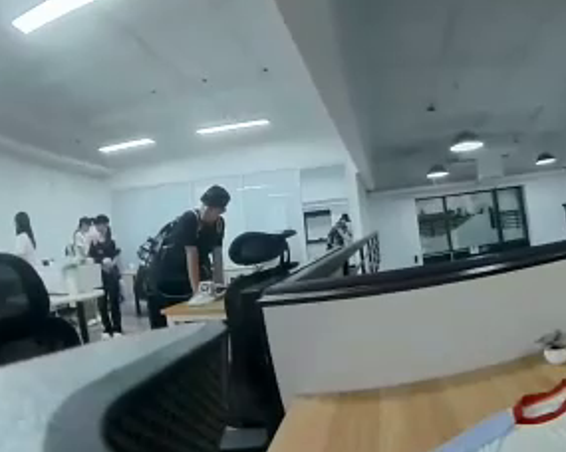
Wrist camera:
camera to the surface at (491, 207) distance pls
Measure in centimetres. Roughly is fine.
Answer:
Maybe 511 cm.
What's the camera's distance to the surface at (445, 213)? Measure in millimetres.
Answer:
I'd estimate 5455 mm.
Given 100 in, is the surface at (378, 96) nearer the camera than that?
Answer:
No
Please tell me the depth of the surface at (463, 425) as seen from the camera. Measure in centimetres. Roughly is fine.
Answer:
Approximately 45 cm.
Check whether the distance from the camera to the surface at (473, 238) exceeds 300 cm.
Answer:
Yes
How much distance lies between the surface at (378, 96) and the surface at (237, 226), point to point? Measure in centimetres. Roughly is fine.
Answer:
It comes to 312 cm.
